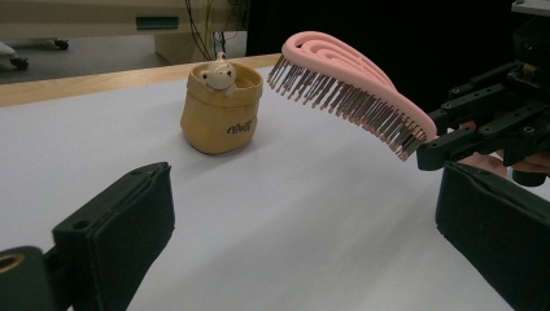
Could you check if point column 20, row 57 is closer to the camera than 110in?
Yes
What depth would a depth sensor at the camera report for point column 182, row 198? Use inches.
10.0
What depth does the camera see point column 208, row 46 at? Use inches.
65.2
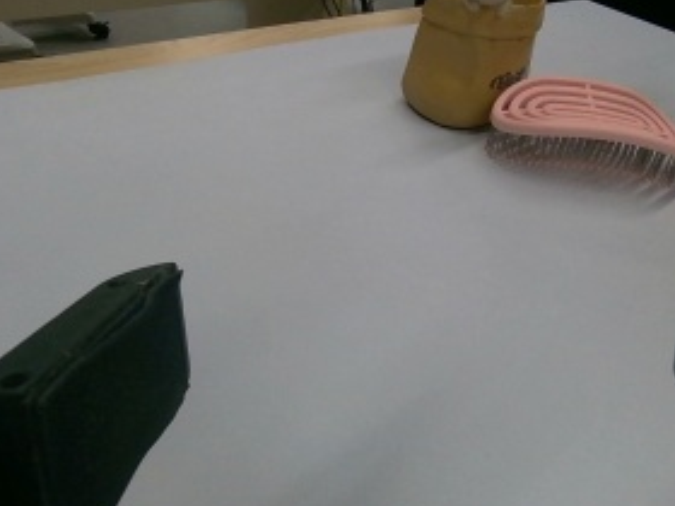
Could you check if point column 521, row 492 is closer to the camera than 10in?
Yes
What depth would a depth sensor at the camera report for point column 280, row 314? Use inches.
8.3
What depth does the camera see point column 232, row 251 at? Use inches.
9.3
